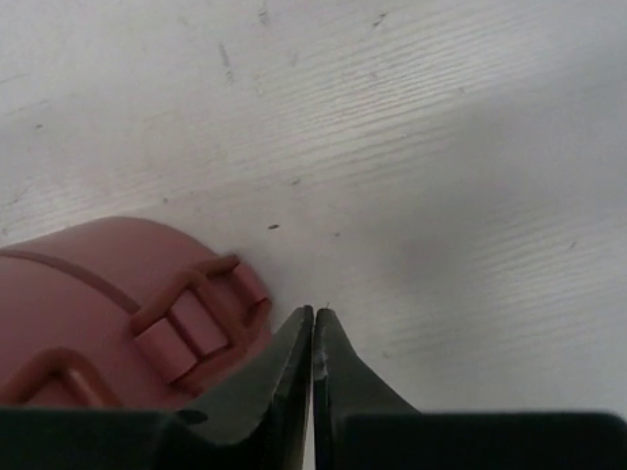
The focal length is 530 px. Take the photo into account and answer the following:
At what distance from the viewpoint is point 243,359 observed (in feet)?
0.648

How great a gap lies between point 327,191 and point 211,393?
0.470ft

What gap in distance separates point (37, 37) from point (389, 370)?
213mm

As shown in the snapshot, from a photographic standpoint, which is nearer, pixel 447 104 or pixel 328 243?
pixel 447 104

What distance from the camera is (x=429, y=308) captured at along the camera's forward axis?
0.219 meters

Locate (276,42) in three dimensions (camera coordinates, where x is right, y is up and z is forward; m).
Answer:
(-0.014, 0.076, 0.213)

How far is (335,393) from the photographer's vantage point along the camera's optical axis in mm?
84

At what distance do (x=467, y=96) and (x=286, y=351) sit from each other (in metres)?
0.135

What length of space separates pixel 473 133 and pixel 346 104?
0.166 feet

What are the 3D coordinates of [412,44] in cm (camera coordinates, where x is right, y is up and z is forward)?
(3.7, 7.1, 20.0)

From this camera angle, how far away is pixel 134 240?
212 millimetres

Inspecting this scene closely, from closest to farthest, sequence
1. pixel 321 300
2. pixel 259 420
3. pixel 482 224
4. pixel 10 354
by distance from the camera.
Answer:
pixel 259 420 → pixel 10 354 → pixel 482 224 → pixel 321 300

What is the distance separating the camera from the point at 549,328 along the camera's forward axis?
0.683 ft

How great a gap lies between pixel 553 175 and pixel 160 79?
164 millimetres

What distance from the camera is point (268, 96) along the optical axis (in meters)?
0.219

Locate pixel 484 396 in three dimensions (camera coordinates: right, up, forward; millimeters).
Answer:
(73, -69, 221)

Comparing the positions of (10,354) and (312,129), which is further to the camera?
(312,129)

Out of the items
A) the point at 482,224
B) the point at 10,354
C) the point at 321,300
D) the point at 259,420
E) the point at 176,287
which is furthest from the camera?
the point at 321,300

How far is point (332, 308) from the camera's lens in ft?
0.756

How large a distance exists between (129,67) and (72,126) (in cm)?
4.0

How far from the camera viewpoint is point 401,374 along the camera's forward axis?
0.751ft

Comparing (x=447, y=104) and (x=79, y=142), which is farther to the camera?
(x=79, y=142)

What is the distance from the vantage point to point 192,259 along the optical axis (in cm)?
21.8
